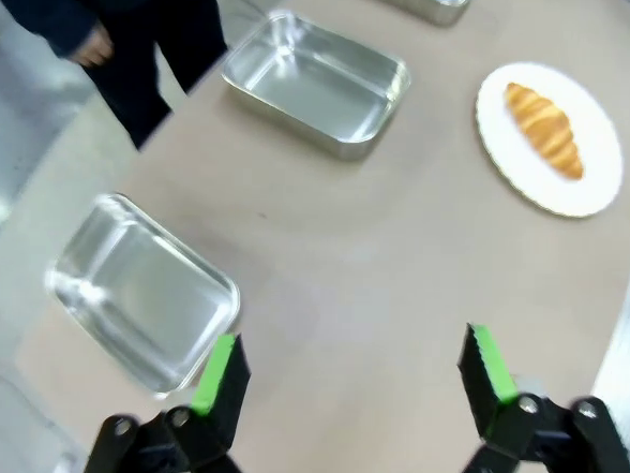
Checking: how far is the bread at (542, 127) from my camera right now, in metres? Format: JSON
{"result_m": 0.397}
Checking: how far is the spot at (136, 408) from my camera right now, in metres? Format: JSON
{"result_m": 0.344}
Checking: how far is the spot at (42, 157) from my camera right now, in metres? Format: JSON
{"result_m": 1.454}
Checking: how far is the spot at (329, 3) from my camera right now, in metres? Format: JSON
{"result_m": 0.487}
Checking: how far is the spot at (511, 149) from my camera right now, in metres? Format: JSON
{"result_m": 0.412}
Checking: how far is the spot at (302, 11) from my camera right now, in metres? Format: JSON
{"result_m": 0.481}
